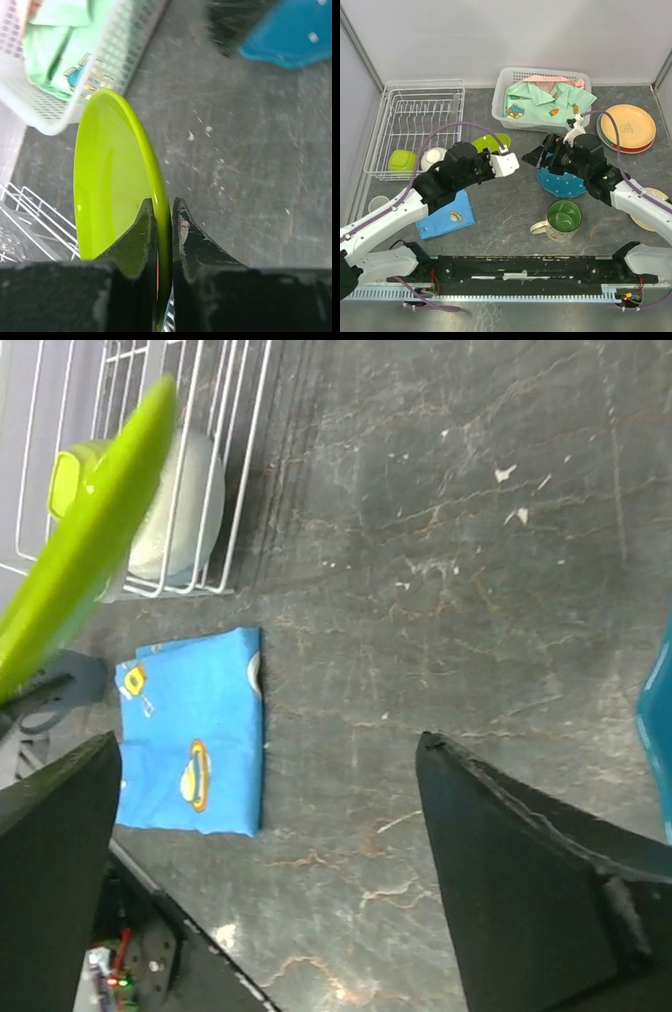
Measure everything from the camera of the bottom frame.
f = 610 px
[request] How far is the folded blue cloth near <197, 732> from the end of the gripper fingers? Tell me briefly.
[reply] Around 12.7 in to the folded blue cloth near <197, 732>.
